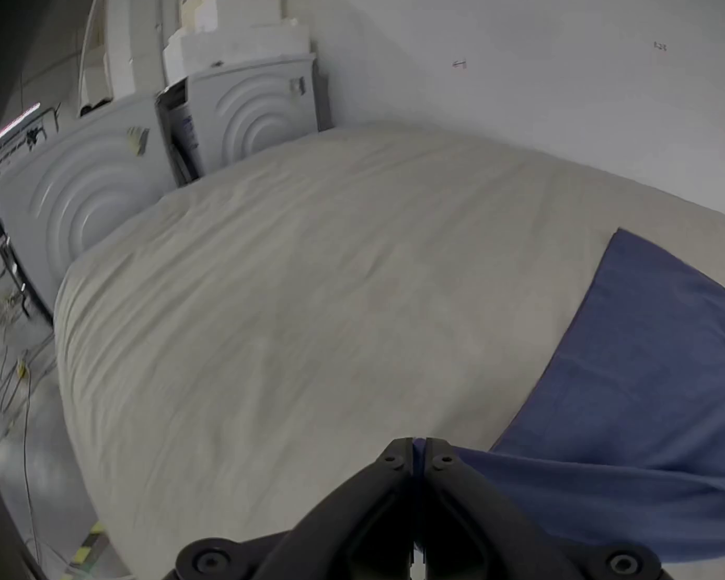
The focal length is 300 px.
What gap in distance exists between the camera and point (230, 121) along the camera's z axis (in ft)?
2.834

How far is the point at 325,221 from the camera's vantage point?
40.1 cm

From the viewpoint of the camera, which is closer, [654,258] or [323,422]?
[323,422]

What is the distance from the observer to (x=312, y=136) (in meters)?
0.953

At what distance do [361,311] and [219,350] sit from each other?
5.31 inches

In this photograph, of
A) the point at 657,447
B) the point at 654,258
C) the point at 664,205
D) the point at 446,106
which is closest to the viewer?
the point at 657,447

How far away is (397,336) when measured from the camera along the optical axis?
23.4cm

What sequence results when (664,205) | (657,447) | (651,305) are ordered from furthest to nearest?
(664,205) → (651,305) → (657,447)

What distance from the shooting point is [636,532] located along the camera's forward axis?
77 mm

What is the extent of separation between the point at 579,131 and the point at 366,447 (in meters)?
1.023

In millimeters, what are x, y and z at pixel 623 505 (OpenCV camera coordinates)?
(146, 127, 92)

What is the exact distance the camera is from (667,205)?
43.4cm

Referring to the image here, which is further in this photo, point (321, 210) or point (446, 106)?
point (446, 106)

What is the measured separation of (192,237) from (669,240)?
79.7cm

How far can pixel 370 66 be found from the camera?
100.1 cm

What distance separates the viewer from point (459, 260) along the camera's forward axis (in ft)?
0.981

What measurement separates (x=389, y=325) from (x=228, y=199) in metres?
0.465

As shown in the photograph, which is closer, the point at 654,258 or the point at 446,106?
the point at 654,258

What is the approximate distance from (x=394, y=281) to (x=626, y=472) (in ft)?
0.822

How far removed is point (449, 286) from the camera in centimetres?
27.0

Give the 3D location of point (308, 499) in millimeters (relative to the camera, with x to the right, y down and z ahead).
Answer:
(-38, 123, 147)

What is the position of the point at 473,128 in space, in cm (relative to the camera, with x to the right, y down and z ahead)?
(36.5, -58.3, 90.3)

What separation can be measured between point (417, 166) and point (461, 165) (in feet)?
0.304
